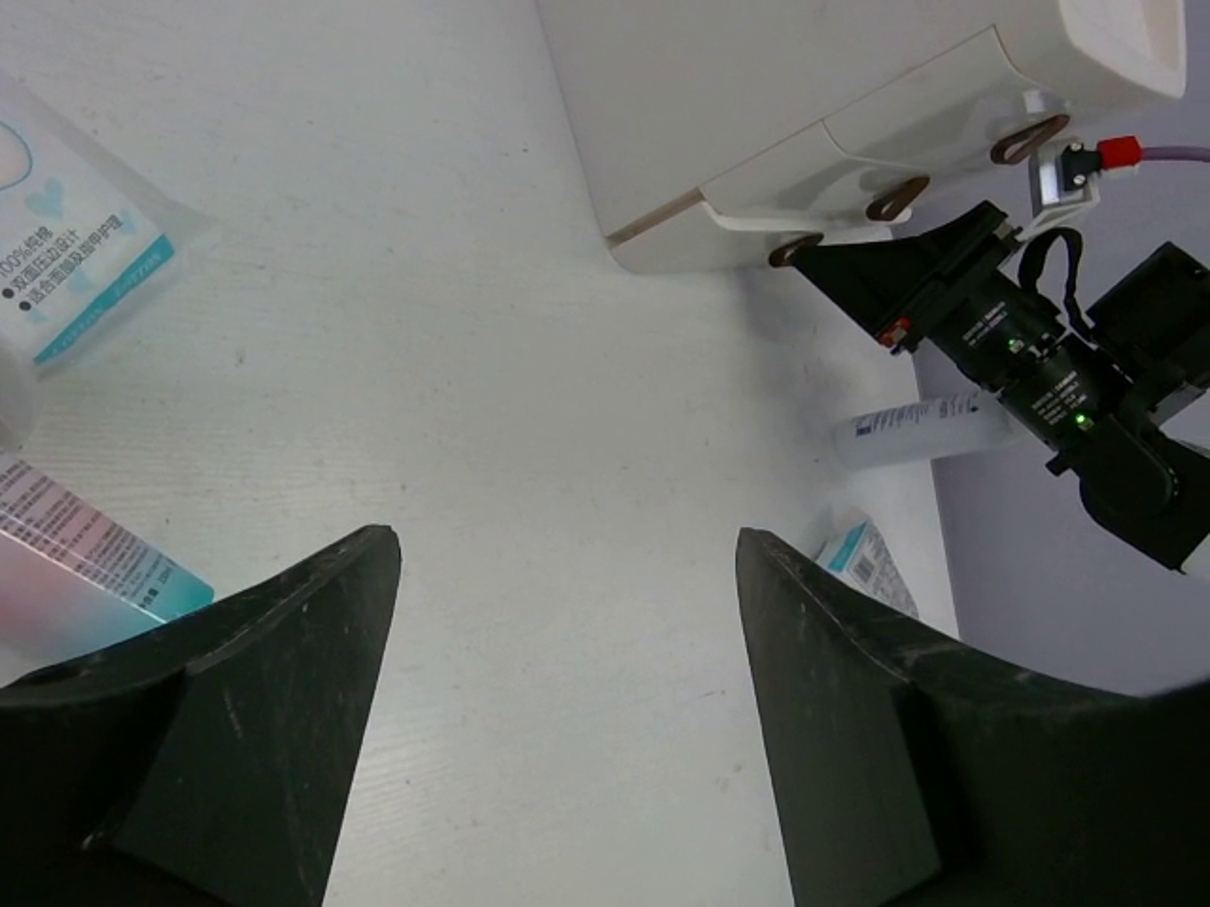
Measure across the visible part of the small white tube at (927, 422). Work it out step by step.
Real size ≈ 4.4 cm
Edges: (924, 401), (934, 459)
Apparent size = sqrt((934 - 924)^2 + (459 - 401)^2) = 59 px
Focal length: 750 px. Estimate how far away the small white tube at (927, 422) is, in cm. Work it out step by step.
Depth = focal length * real size / apparent size = 750 * 4.4 / 59 = 55.9 cm
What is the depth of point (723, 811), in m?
0.45
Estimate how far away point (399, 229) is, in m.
0.36
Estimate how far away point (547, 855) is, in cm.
36.4
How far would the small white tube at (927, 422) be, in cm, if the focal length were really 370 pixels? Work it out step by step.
Depth = focal length * real size / apparent size = 370 * 4.4 / 59 = 27.6 cm
